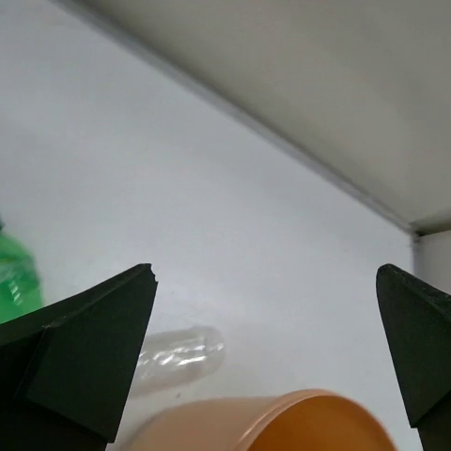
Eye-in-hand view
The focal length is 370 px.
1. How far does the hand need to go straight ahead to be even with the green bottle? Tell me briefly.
4.1 inches or so.
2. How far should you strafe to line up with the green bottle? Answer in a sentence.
That's 10.2 inches left.
